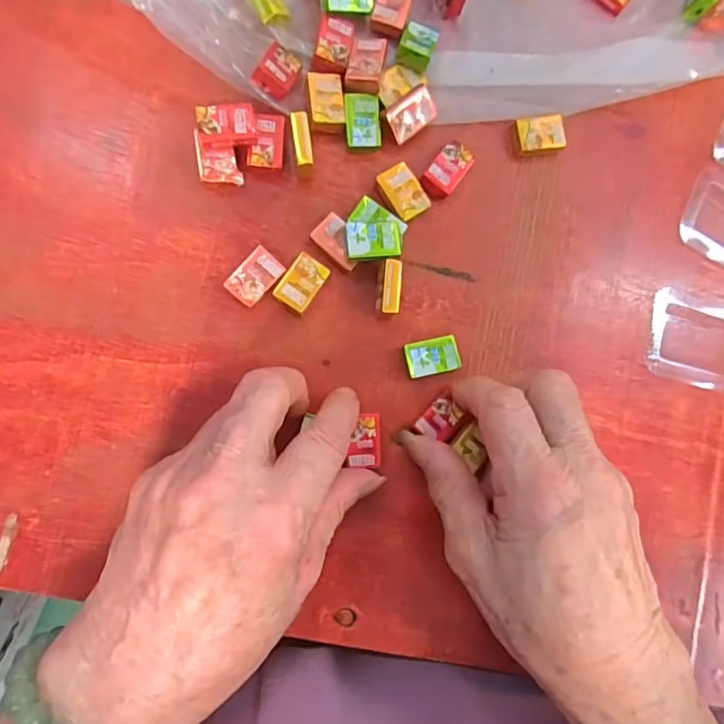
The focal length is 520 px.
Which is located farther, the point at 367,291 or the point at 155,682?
the point at 367,291

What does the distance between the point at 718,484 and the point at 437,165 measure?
0.729 feet

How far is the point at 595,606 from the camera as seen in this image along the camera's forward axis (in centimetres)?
18.4

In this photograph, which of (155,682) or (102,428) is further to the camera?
(102,428)

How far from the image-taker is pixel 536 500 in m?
0.186

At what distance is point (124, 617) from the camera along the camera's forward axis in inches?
6.86

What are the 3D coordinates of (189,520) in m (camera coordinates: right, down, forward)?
(-0.055, 0.051, 0.168)

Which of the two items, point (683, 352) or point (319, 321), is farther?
point (683, 352)

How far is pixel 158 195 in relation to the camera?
243mm

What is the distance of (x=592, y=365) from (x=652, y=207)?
3.65 inches

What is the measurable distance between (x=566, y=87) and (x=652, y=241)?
3.67 inches

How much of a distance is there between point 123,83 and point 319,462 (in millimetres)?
198

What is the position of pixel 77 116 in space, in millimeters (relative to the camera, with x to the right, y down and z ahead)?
(-129, -111, 237)

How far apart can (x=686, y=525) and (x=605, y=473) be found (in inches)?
4.70

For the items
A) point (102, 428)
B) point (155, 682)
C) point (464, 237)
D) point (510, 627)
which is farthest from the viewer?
point (464, 237)

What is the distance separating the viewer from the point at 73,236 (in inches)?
9.22

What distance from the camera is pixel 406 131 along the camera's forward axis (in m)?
0.255

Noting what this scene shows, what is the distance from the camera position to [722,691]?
10.58 inches

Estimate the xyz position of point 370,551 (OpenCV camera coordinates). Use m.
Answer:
(0.004, 0.089, 0.247)

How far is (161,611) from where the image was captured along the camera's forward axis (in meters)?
0.170

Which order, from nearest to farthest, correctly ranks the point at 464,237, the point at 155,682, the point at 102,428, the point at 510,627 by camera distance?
the point at 155,682 → the point at 510,627 → the point at 102,428 → the point at 464,237

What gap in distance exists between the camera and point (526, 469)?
191 mm

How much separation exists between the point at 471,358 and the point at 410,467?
0.202 feet
